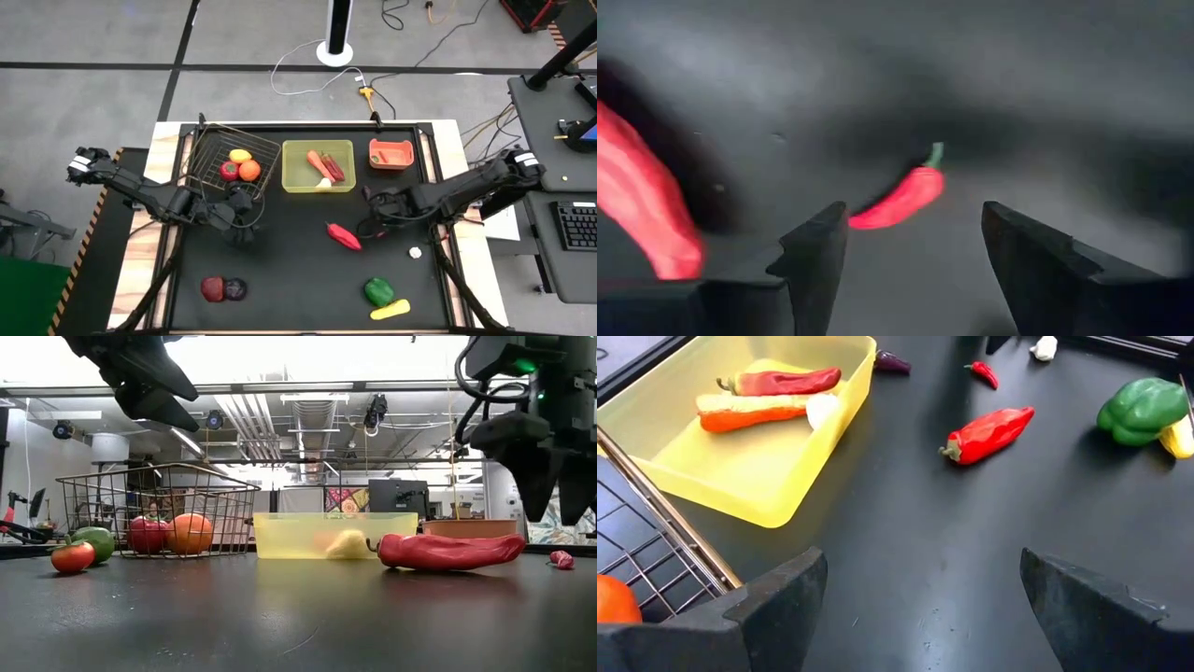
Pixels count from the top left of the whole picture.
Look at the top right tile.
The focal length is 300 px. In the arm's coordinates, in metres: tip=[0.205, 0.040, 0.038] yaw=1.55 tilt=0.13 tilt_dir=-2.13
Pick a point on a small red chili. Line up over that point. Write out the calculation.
Small red chili: pixel (900, 198)
Spot straight below the gripper: (925, 185)
Offset right in the image: about -0.011 m
Offset up in the image: about -0.007 m
Image right, in the arm's axes = (cos(yaw), sin(yaw)) = (cos(1.55), sin(1.55)) = (0.021, 1.000)
Image up, in the arm's axes = (-sin(yaw), cos(yaw)) = (-1.000, 0.021)
Move = offset right * image right + offset up * image up = -0.011 * (0.021, 1.000) + (-0.007) * (-1.000, 0.021) = (0.007, -0.011) m
Goal = tip + move = (0.205, 0.040) + (0.007, -0.011) = (0.212, 0.029) m
Distance to move = sqrt(0.007^2 + (-0.011)^2) = 0.013 m
Lined up before moving (within 0.02 m)? 0.013 < 0.02, so yes
